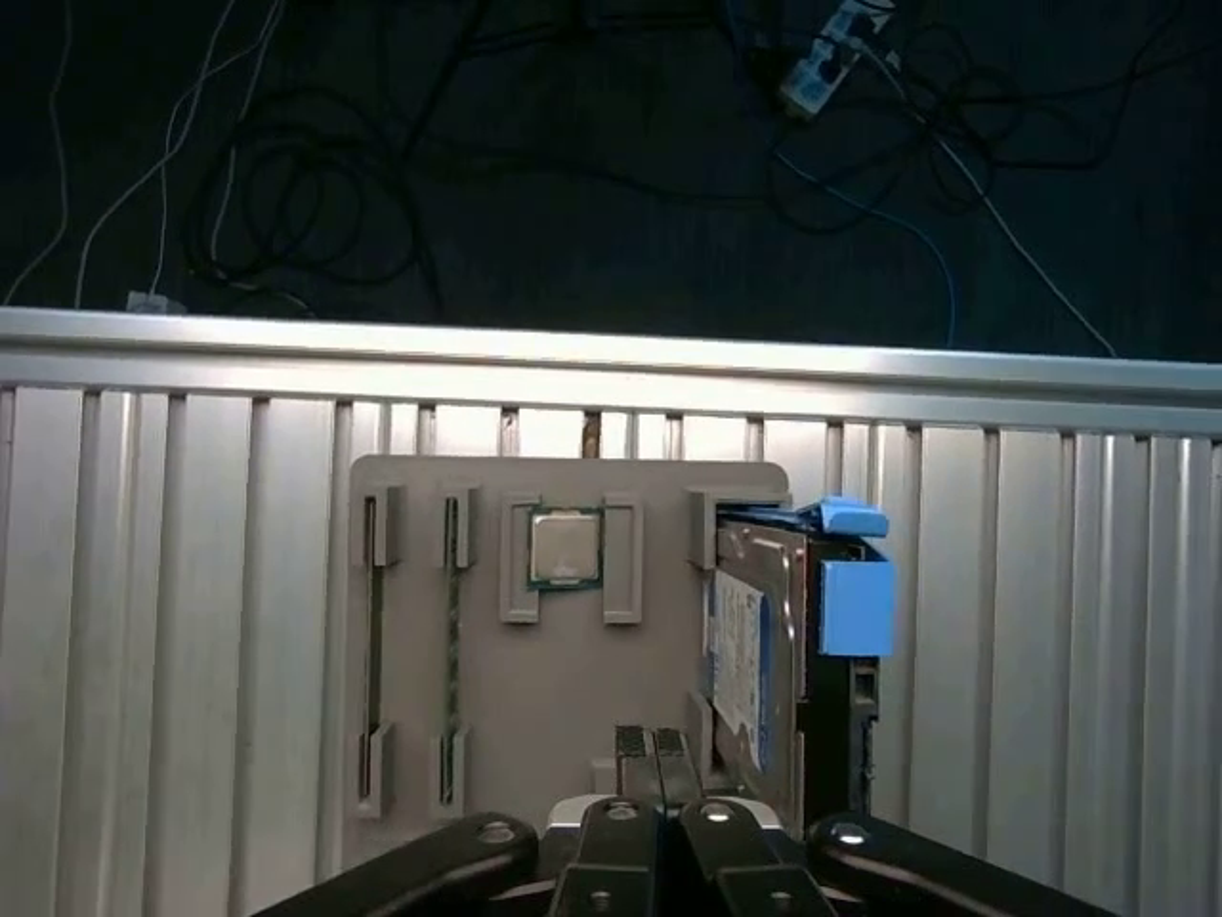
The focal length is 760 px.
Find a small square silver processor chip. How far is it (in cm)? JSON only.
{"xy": [566, 535], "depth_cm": 34.8}
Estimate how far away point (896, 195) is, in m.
1.221
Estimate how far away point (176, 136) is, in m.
1.191
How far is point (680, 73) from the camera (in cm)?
120.3
